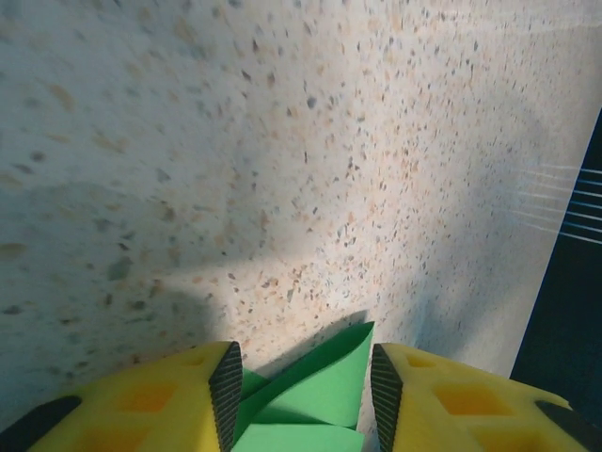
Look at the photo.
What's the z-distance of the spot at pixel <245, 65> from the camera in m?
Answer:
About 0.081 m
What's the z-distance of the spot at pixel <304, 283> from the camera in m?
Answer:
About 0.119 m
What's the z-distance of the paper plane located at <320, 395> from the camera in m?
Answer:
About 0.131 m
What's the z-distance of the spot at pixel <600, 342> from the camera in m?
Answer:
About 0.591 m
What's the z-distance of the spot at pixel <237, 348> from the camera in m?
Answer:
About 0.089 m
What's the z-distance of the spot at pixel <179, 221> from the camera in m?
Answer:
About 0.080 m
